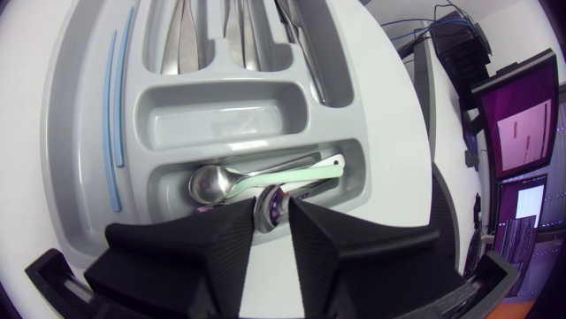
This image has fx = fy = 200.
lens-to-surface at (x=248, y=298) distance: 6 in
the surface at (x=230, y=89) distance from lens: 6 in
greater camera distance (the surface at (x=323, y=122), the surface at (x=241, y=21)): The surface at (x=241, y=21)
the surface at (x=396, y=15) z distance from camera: 26 in
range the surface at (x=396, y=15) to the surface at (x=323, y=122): 37 in
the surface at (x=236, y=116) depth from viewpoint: 6 in
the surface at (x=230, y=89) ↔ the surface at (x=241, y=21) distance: 4 in
